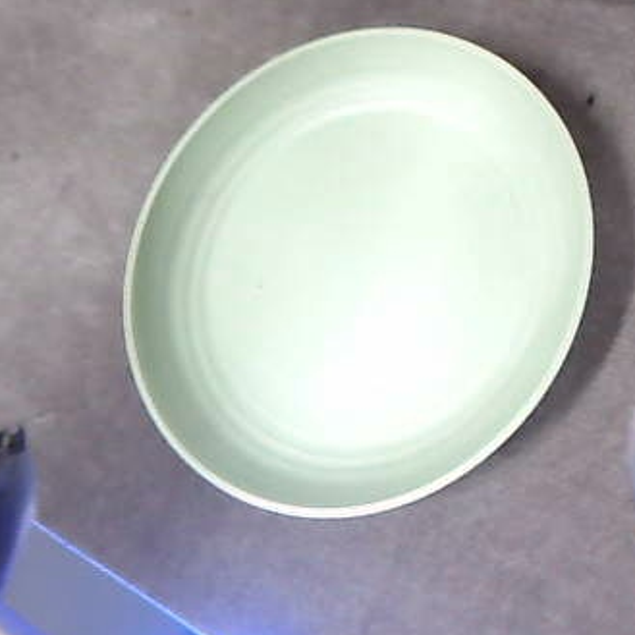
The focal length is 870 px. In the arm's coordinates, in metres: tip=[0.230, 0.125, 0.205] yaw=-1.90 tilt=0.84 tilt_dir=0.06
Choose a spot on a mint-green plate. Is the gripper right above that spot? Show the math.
Mint-green plate: at (359, 257)
Where the gripper would land: (549, 557)
Error right in the image ≈ -0.064 m
Error up in the image ≈ 0.117 m
Image right, in the arm's axes = (cos(yaw), sin(yaw)) = (cos(-1.90), sin(-1.90)) = (-0.323, -0.946)
Image up, in the arm's axes = (-sin(yaw), cos(yaw)) = (0.946, -0.323)
Move = error right × image right + error up × image up = -0.064 × (-0.323, -0.946) + 0.117 × (0.946, -0.323) = (0.131, 0.023) m
Target = tip + move = (0.230, 0.125) + (0.131, 0.023) = (0.361, 0.148) m
Distance to move = √(0.131² + 0.023²) = 0.133 m
Lined up (within 0.02 m)? 0.133 ≥ 0.02, so no
